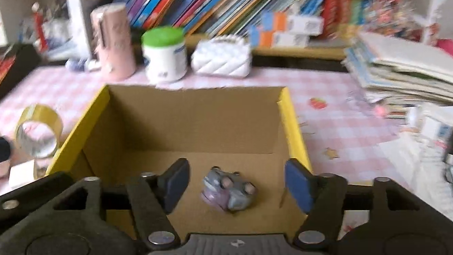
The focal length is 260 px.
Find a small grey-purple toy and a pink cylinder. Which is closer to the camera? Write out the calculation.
Small grey-purple toy: pixel (227, 191), depth ≈ 27.4 cm
Pink cylinder: pixel (109, 19), depth ≈ 46.9 cm
Comparison: 27.4 < 46.9
Closer to the camera: small grey-purple toy
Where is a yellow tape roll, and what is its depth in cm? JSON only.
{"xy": [41, 113], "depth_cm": 31.5}
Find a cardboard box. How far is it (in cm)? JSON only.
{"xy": [132, 131], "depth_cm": 35.2}
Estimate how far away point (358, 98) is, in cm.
52.2
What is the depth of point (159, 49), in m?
0.496
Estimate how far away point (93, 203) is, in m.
0.068
